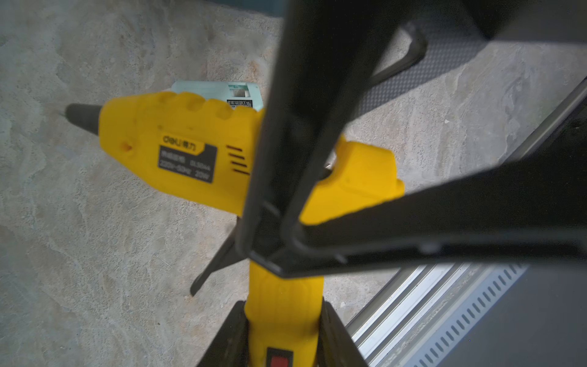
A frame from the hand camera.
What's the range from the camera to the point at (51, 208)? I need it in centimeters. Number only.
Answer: 23.5
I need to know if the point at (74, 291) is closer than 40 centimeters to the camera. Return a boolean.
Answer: True
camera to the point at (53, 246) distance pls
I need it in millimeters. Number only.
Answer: 238
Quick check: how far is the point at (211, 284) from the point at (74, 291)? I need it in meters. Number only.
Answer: 0.159
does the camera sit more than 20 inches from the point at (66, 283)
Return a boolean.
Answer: False
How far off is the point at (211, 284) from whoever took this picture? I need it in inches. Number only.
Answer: 10.3
